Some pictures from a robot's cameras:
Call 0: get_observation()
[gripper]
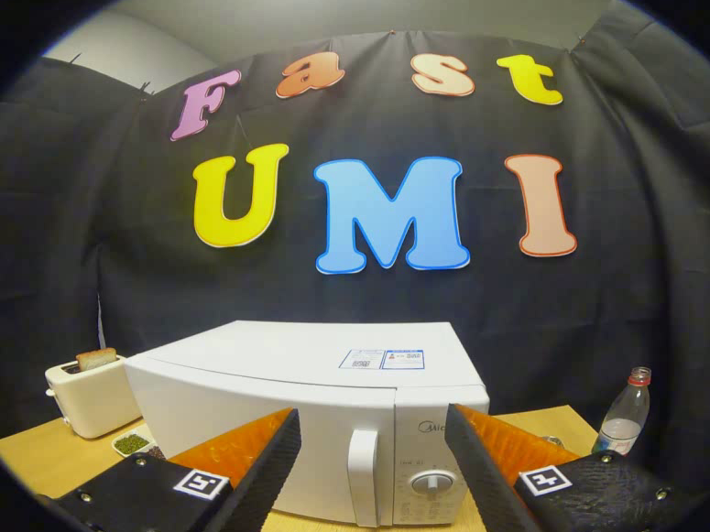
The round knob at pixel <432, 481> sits 17.7 cm from the camera.
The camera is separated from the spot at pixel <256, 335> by 40.1 cm.
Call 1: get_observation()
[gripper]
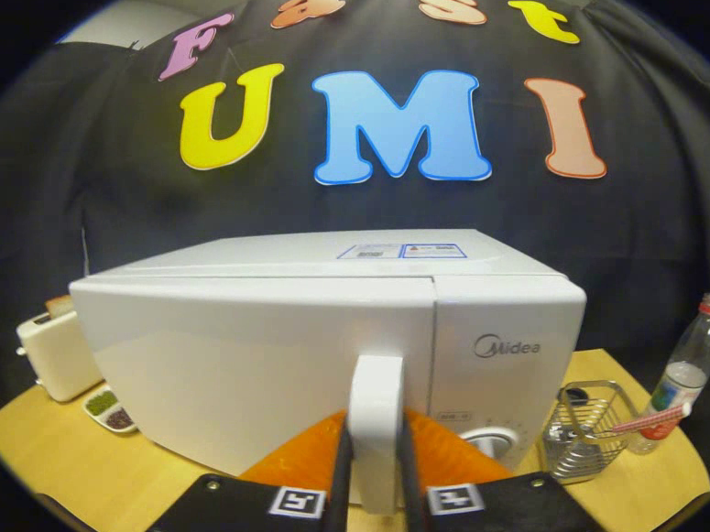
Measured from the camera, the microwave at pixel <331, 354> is 12.7 cm away.
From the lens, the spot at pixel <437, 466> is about 8.0 cm away.
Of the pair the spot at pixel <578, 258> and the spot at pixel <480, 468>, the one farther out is the spot at pixel <578, 258>.
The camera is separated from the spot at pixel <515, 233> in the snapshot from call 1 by 52.7 cm.
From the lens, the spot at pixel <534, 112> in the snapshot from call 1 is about 46.8 cm away.
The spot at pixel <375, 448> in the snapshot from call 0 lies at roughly 18.5 cm from the camera.
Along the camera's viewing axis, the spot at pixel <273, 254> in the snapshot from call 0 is 72.8 cm out.
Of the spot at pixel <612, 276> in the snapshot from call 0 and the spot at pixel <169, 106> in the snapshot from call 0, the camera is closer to the spot at pixel <612, 276> in the snapshot from call 0.
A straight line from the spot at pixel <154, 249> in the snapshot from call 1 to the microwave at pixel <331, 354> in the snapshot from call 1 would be 77.8 cm long.
